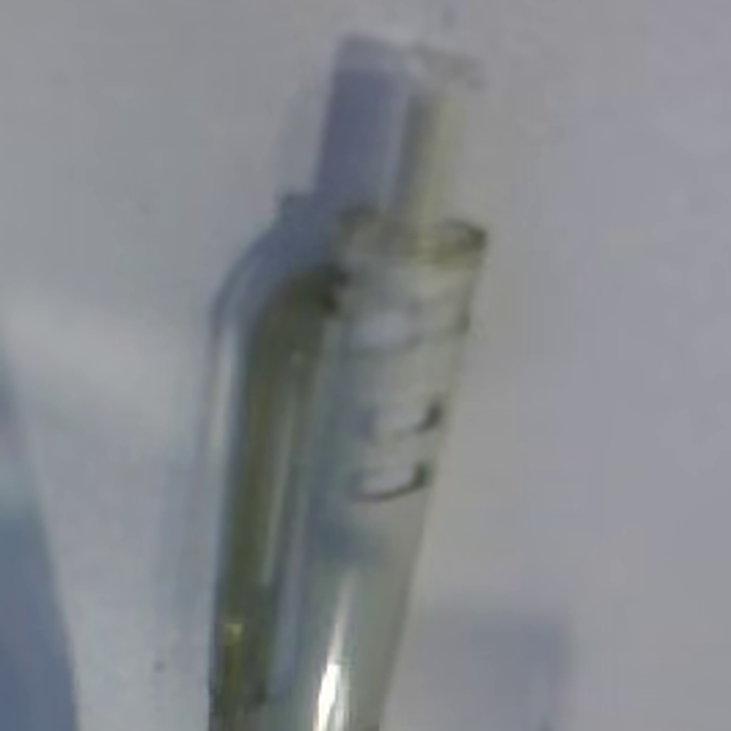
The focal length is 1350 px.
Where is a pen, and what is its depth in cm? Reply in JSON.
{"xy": [355, 347], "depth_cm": 9.4}
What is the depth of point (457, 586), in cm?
11.5
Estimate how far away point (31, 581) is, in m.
0.112
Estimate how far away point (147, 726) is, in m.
0.120
